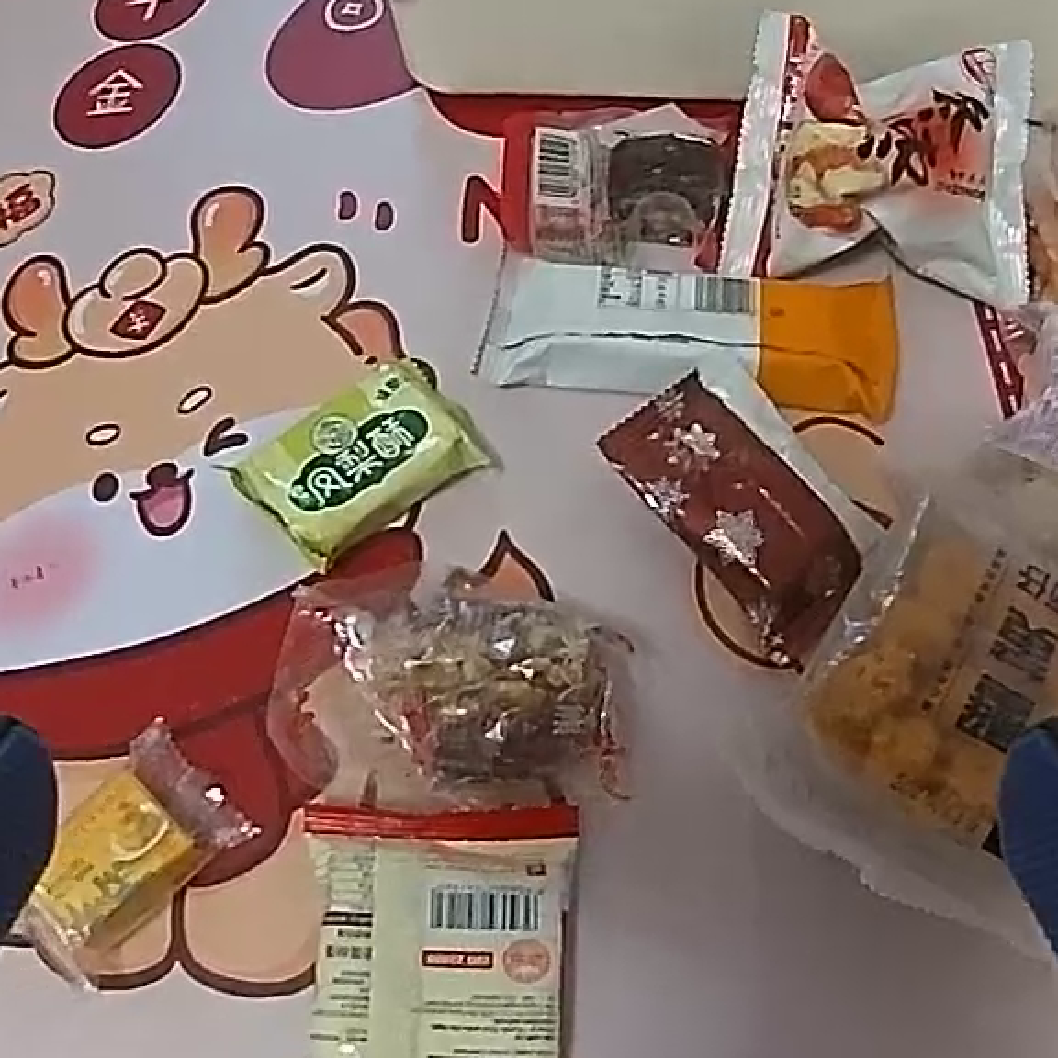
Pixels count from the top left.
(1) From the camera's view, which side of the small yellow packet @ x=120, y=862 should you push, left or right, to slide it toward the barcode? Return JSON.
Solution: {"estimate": "left"}
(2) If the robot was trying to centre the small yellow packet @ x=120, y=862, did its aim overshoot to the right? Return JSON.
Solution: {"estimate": "yes"}
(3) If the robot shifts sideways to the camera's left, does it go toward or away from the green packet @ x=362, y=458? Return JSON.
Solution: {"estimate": "toward"}
